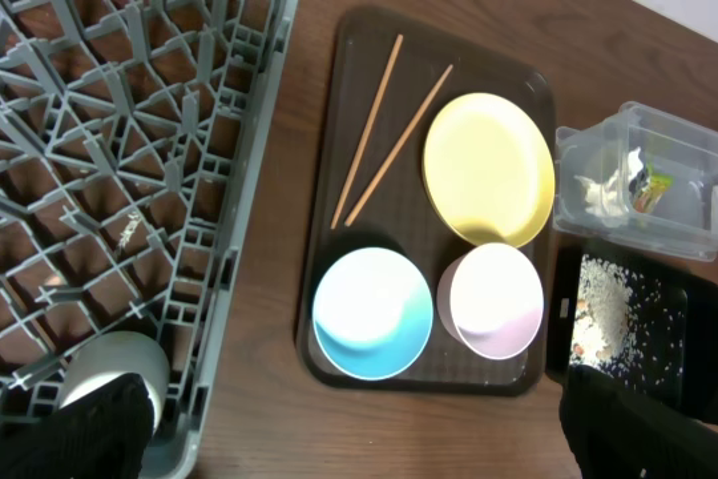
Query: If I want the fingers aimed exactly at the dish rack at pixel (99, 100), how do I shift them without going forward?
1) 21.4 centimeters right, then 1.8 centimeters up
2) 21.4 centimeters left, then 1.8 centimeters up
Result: 2
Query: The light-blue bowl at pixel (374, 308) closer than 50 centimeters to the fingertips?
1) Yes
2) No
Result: 1
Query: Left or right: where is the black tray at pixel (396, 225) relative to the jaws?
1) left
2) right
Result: 2
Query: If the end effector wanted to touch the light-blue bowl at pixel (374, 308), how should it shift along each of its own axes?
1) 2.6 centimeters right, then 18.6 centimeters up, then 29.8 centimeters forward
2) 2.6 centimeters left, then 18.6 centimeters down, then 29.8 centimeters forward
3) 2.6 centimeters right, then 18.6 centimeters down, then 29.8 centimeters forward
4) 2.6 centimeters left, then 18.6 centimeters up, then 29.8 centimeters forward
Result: 3
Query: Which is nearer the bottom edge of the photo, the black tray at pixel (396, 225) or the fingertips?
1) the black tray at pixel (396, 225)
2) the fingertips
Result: 2
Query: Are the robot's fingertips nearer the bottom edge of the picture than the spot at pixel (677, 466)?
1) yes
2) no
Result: 2
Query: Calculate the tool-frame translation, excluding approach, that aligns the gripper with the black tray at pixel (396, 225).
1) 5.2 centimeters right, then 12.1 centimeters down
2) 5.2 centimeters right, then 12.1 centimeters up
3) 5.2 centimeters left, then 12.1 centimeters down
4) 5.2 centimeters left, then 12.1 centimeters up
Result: 1
